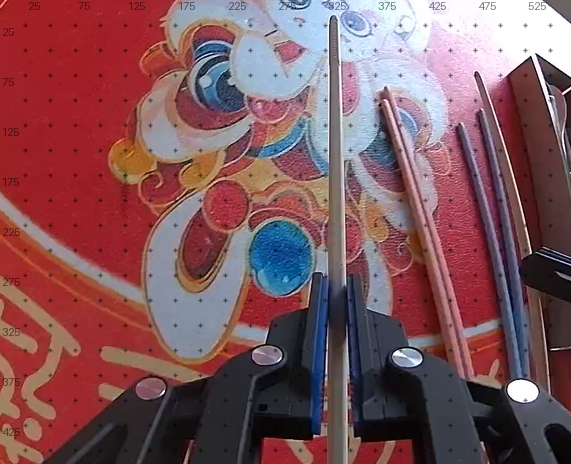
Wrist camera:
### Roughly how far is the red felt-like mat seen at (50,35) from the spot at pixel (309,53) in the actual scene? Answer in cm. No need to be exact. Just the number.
18

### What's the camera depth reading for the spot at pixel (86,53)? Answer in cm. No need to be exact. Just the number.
19

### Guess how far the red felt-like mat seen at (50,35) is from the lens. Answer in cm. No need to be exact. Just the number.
18

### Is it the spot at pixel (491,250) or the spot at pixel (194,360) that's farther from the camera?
spot at pixel (491,250)

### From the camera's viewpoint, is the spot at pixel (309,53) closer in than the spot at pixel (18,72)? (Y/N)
N

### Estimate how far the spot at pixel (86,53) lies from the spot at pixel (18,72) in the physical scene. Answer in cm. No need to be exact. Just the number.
5

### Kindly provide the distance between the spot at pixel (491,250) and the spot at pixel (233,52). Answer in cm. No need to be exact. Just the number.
22

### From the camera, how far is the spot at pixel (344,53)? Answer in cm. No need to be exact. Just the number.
24

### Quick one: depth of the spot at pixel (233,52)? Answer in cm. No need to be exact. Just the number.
22

